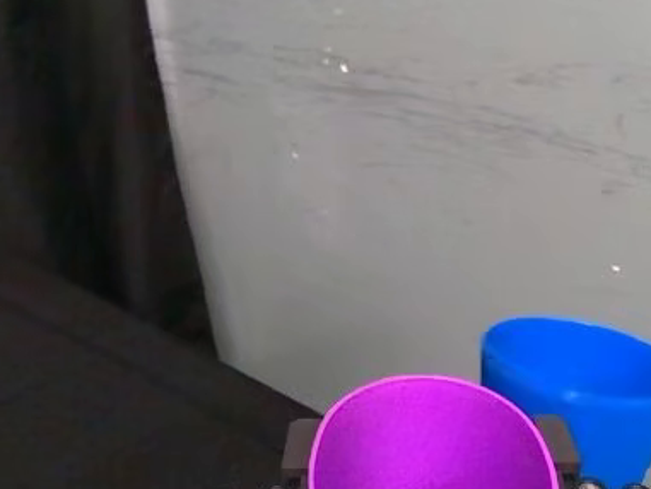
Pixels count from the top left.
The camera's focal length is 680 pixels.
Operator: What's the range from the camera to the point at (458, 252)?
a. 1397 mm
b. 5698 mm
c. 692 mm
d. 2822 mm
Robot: c.
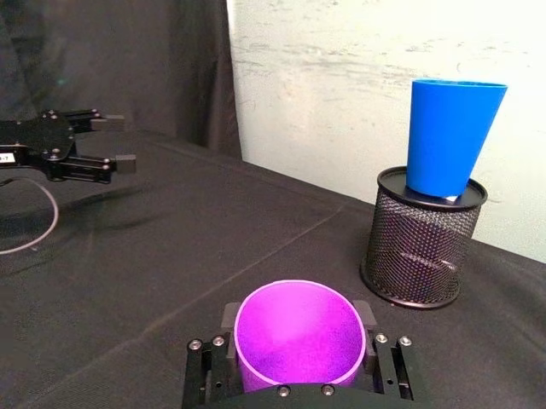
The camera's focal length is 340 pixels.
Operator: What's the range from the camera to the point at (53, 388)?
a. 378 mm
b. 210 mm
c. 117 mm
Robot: b.
